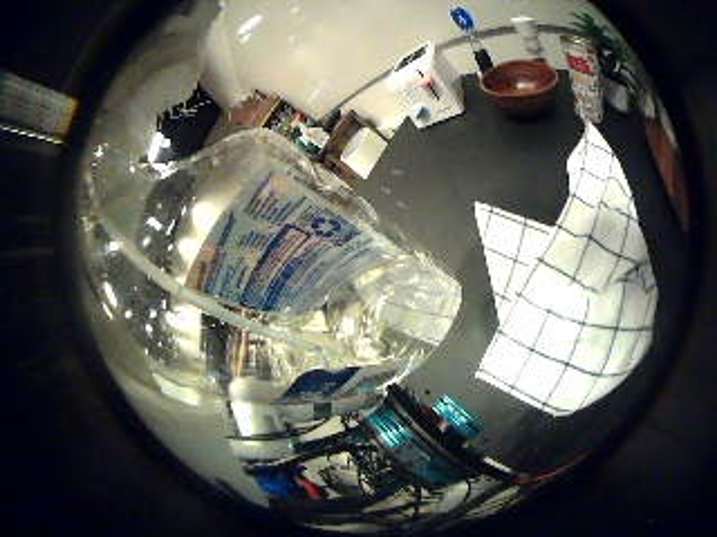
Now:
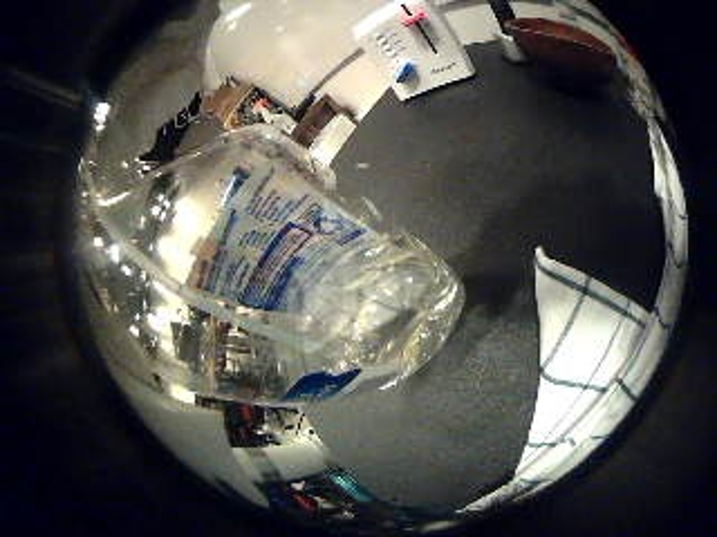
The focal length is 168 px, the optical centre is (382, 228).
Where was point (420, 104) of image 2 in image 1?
[430, 132]
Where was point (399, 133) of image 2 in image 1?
[419, 152]
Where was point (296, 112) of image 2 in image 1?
[327, 125]
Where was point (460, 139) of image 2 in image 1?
[451, 158]
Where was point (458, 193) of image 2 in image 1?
[448, 185]
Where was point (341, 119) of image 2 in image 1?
[369, 133]
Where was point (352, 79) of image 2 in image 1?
[374, 100]
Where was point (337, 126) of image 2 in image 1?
[367, 139]
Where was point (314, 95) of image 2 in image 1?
[340, 109]
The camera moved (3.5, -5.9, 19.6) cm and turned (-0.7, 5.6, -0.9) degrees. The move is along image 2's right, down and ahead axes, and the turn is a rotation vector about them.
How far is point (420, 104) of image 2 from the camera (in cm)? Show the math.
Match in image 1: (430, 132)
Lens distortion: too large to triangulate
Depth by eye ≈ 26.7 cm
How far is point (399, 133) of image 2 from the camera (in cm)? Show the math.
Match in image 1: (419, 152)
Lens distortion: too large to triangulate
Depth by eye ≈ 26.1 cm
